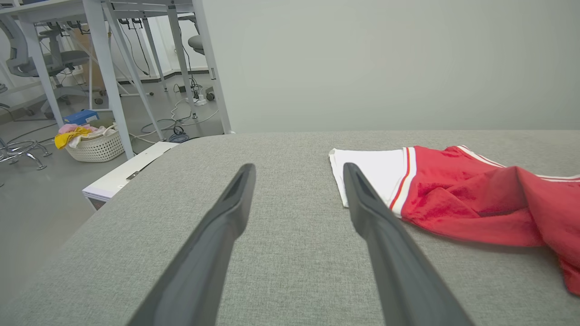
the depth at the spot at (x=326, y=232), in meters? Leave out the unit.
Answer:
0.237
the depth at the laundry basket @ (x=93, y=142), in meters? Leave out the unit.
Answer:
1.059
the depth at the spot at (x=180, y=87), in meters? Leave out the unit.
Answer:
2.315
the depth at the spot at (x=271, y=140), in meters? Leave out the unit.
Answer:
0.437
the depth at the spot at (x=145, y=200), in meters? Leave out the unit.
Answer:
0.319
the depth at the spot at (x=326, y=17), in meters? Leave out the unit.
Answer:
0.549
